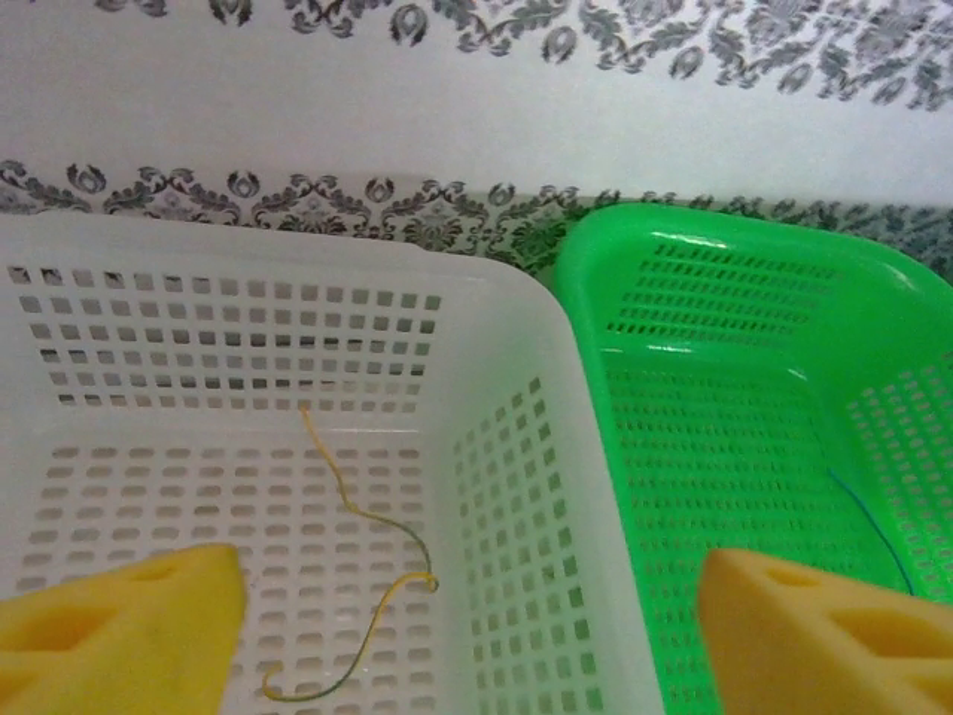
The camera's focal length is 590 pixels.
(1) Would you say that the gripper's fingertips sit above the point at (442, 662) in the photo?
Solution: Yes.
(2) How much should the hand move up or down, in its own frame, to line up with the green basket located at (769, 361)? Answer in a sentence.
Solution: The gripper's vertical error to the green basket located at (769, 361), expressed in its own frame, is 10.1 centimetres down.
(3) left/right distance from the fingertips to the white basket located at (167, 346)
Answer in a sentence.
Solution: For the fingers to line up with the white basket located at (167, 346), the hand should shift 12.9 centimetres left.
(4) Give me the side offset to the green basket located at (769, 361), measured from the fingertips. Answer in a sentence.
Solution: I need to move sideways to line up with the green basket located at (769, 361), and the move is 20.2 centimetres right.
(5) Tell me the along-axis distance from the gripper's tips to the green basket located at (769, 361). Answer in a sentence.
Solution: The along-axis distance from the fingertips to the green basket located at (769, 361) works out to 28.7 centimetres.
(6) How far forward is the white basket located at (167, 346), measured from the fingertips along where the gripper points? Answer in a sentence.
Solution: Projected onto the approach axis, the distance from the fingertips to the white basket located at (167, 346) comes to 15.6 centimetres.
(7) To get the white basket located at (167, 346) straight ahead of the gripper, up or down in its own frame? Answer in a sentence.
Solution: To aim directly at the white basket located at (167, 346), the end effector must shift, in its own frame, down.
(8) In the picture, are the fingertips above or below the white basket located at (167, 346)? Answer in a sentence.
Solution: The fingertips appear below the white basket located at (167, 346) in the picture.
